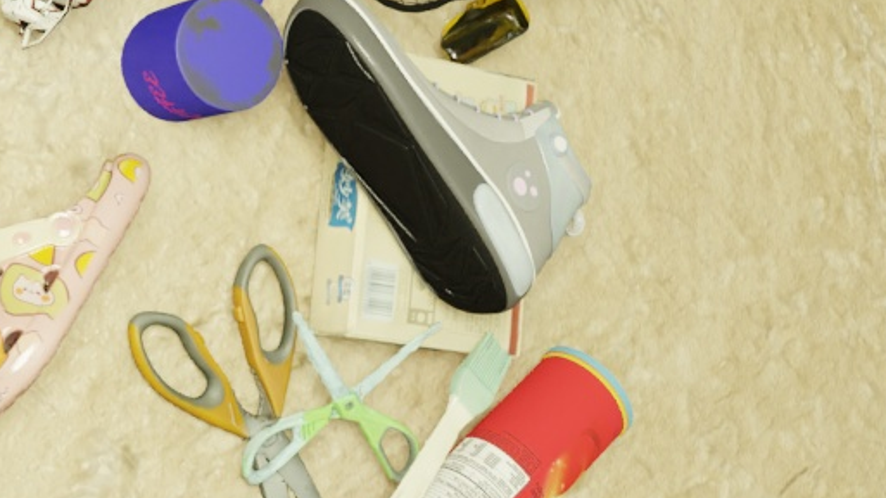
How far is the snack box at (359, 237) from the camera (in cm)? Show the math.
Edges: (428, 57), (430, 349)
Physical size: about 21.3 cm
Size in pixels = sqrt((430 - 428)^2 + (349 - 57)^2) = 292 px
Focal length: about 1580 px
Distance from the camera = focal length * physical size / size in pixels = 1580 * 21.3 / 292 = 115.3 cm
